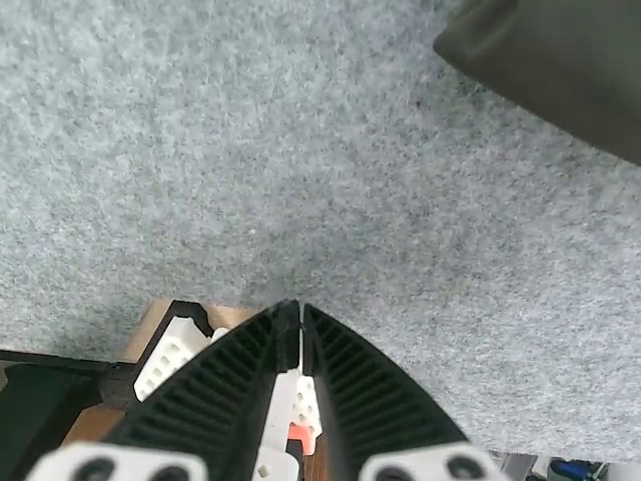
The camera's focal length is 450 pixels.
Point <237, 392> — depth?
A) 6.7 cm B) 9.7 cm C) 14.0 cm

B)

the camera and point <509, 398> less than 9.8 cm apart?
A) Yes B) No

B)

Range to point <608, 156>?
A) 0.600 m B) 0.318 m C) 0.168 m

C)

